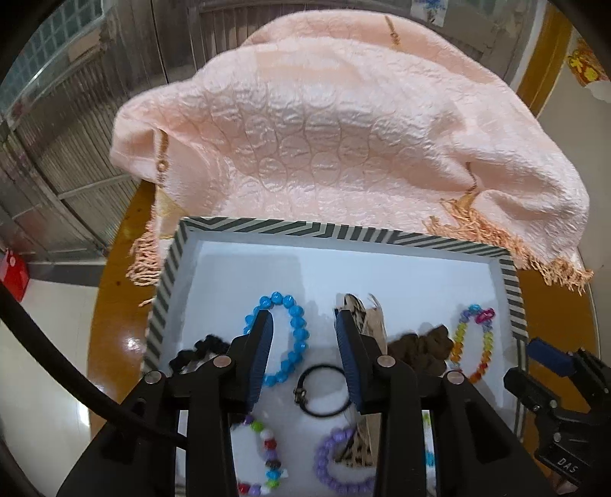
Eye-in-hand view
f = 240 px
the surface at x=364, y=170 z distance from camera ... 22.5 cm
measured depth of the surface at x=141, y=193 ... 24.4 cm
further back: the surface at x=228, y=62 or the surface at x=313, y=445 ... The surface at x=228, y=62
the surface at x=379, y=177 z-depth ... 23.4 cm
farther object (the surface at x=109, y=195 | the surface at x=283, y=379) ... The surface at x=109, y=195
